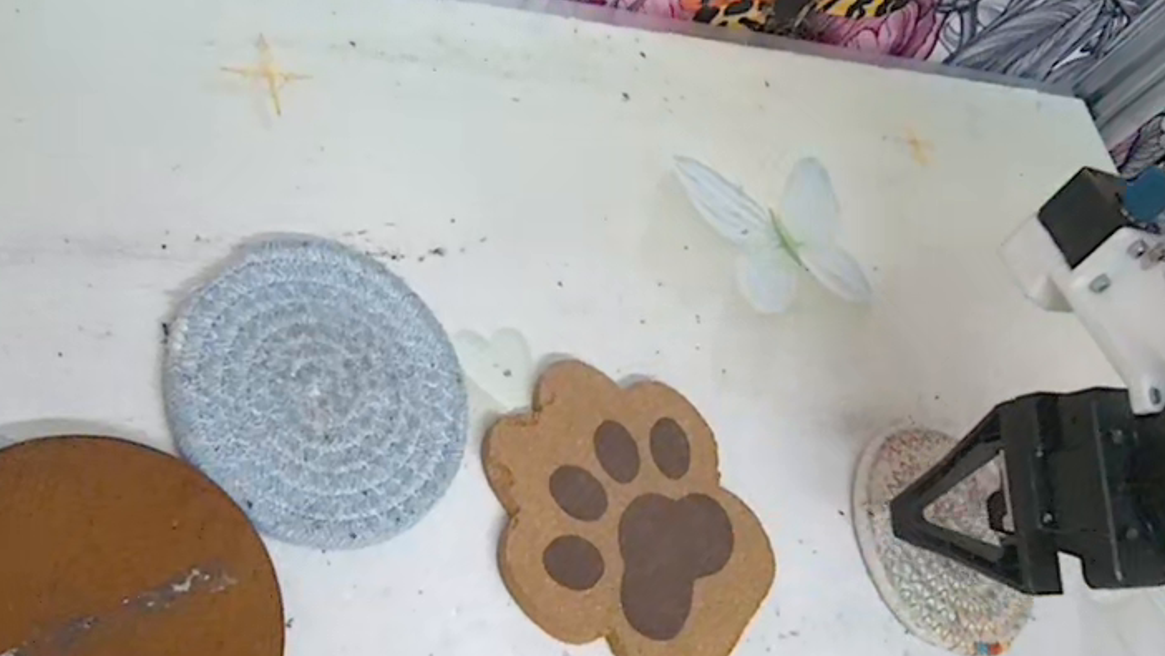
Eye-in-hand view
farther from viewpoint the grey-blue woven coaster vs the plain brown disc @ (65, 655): grey-blue woven coaster
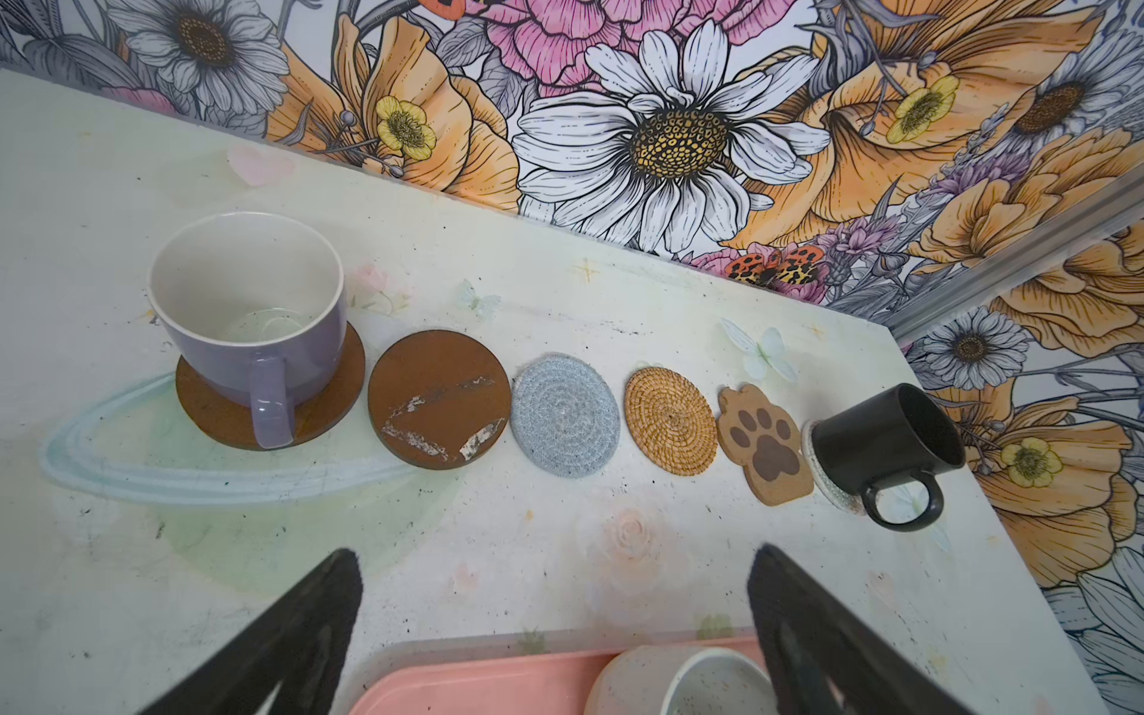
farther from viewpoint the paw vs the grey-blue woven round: paw
